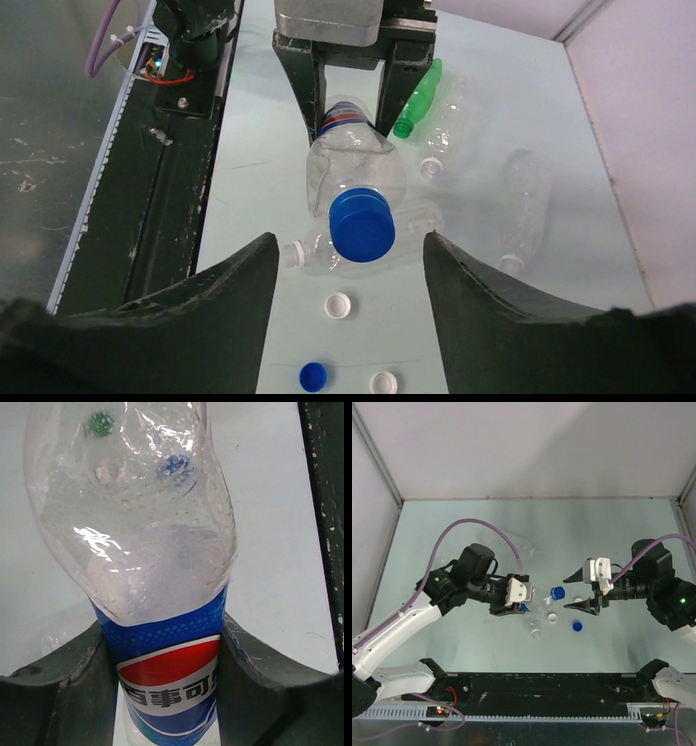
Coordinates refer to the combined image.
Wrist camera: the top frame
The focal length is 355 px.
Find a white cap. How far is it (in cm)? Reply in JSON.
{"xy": [338, 306], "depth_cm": 43.9}
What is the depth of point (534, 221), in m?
0.527
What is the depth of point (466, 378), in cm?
9.3
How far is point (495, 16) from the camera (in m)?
0.787
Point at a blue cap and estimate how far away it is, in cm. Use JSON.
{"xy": [311, 377], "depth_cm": 39.7}
